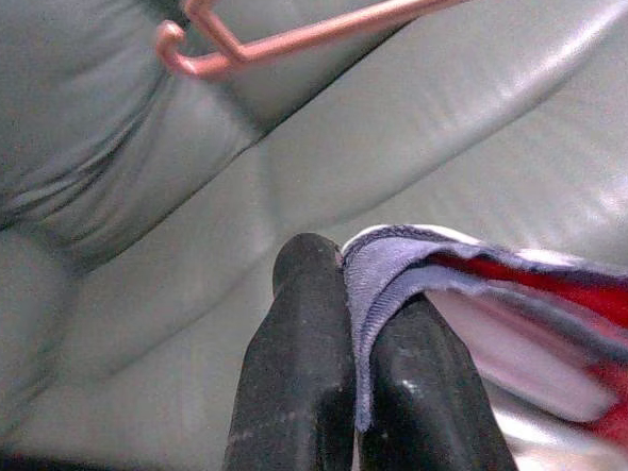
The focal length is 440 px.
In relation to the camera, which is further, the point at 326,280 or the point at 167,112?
the point at 167,112

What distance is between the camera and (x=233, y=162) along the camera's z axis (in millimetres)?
819

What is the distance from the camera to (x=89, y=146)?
0.78 meters

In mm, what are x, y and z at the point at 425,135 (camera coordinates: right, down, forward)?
(140, -126, 544)

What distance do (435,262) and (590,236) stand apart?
0.37 metres

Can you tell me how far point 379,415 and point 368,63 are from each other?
705mm

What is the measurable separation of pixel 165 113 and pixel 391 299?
807 millimetres

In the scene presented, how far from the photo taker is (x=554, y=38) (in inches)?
19.62

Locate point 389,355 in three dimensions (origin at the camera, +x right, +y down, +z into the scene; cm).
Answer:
(1.1, 1.7, 6.1)

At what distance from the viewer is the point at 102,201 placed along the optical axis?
0.83 meters

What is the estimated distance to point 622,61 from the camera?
17.04 inches

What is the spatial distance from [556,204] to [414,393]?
406 millimetres

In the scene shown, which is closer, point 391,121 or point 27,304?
point 391,121

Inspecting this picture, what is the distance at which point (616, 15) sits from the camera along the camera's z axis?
1.530ft

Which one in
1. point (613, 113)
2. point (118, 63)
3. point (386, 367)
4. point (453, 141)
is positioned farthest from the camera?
point (118, 63)

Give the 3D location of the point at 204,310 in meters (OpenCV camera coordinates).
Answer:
(-0.159, 0.110, 0.631)

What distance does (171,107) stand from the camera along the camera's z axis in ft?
2.58

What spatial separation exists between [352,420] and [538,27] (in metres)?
0.60

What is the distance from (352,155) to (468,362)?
21.93 inches

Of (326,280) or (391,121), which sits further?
(391,121)

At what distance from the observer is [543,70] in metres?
0.49

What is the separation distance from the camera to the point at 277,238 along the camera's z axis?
620 mm

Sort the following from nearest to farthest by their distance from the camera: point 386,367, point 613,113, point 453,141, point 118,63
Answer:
point 386,367, point 613,113, point 453,141, point 118,63
